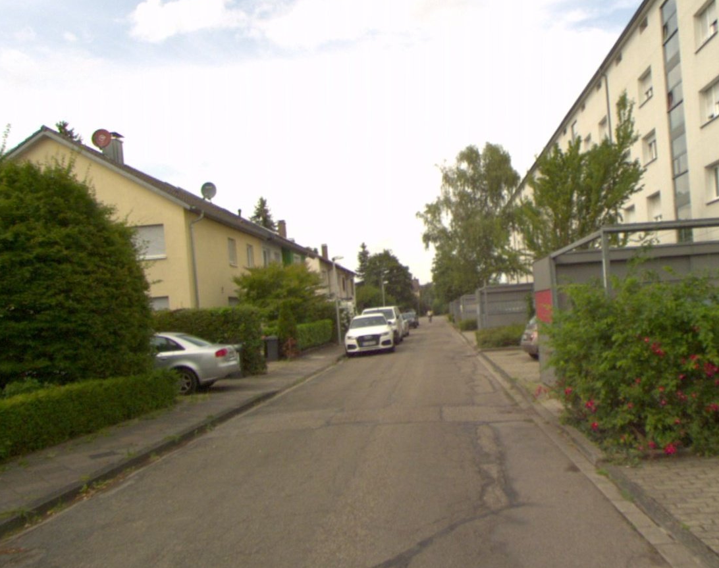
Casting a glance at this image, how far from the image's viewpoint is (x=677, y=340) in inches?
220

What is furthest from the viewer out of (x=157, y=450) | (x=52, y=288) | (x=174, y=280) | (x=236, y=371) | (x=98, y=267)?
(x=174, y=280)

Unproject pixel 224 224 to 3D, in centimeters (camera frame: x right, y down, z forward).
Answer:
(-552, -245, 2679)

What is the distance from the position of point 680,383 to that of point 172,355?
10.9 metres

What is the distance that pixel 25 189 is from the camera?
30.7 ft

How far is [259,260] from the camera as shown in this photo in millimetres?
31615

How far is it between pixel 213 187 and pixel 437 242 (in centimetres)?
2446

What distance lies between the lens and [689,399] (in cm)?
585

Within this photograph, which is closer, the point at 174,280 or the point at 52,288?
the point at 52,288

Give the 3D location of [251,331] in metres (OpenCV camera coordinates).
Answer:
(-2.85, 1.36, 17.05)

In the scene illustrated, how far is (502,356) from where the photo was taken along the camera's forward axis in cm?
1902

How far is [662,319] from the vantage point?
5.51 metres

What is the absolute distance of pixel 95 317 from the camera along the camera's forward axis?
9527mm

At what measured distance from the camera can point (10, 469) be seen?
7.63 m

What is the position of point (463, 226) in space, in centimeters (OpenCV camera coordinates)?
(897, -471, 4964)

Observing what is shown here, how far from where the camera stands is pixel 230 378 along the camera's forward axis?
45.5ft

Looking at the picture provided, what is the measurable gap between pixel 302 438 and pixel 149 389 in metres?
3.67

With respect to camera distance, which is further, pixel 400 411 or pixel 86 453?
pixel 400 411

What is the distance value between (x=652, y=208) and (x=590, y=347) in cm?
2395

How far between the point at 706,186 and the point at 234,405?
1847 centimetres

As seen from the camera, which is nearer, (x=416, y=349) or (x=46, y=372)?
(x=46, y=372)

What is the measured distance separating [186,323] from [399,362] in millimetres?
6466

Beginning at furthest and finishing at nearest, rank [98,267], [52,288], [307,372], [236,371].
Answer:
[307,372]
[236,371]
[98,267]
[52,288]
